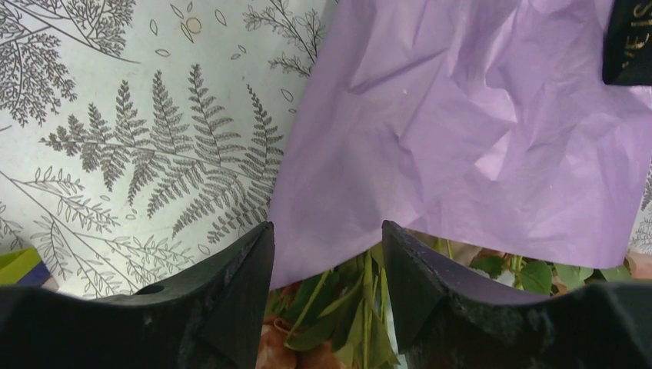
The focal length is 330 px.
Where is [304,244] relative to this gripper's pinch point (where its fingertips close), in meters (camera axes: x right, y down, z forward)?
(-0.011, 0.009, 0.013)

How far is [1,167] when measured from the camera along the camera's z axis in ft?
0.563

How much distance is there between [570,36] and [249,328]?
8.50 inches

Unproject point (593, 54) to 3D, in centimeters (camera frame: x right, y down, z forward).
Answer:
(14.7, -7.4, 18.2)

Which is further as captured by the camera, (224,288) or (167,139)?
(167,139)

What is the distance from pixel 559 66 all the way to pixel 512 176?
6.4 cm

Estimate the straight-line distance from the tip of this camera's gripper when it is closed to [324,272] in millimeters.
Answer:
25

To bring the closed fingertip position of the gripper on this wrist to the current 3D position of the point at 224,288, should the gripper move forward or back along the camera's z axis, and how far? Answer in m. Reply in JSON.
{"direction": "back", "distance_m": 0.065}

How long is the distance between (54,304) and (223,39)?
0.548ft

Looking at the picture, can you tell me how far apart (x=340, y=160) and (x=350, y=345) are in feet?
0.282

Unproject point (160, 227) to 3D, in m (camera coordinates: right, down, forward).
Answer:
(-0.102, 0.023, 0.199)

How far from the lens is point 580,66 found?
0.596ft

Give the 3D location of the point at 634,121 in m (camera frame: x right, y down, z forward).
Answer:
(0.177, -0.039, 0.190)

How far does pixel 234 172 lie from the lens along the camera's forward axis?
0.198m

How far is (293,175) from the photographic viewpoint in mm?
160

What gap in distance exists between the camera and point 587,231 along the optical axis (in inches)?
7.91

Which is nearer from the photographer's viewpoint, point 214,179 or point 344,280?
point 344,280

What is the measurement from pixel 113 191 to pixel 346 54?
149 mm

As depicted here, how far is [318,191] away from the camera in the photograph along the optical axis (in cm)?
15.8

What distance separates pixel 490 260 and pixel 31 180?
0.865 ft

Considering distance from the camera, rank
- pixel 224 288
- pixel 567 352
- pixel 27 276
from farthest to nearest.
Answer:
pixel 27 276 > pixel 224 288 > pixel 567 352

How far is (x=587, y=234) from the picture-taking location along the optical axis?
7.92 inches

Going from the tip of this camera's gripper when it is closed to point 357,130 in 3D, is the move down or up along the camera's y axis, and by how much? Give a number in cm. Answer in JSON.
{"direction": "up", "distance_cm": 4.4}

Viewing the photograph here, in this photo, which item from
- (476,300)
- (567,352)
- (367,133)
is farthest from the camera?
(367,133)

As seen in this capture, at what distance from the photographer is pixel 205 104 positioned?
0.183 metres

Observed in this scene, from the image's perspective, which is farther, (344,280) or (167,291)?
(344,280)

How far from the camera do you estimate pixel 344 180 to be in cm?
15.5
